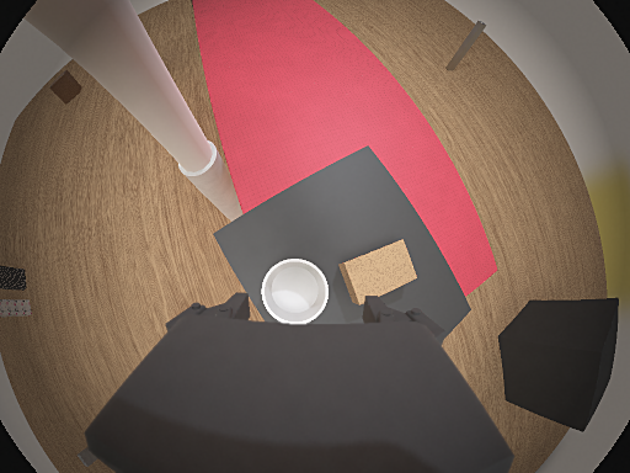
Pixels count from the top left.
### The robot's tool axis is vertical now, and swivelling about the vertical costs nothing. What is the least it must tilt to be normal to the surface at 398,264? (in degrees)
0°

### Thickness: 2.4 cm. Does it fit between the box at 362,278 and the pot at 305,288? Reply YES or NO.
YES

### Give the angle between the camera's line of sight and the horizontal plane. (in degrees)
78°

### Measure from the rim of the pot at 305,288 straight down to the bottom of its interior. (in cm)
5.9 cm

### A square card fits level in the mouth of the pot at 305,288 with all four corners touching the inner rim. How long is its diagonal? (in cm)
9.4 cm

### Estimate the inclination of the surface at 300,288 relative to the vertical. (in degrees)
90°

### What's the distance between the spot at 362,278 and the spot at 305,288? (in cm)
10.3 cm

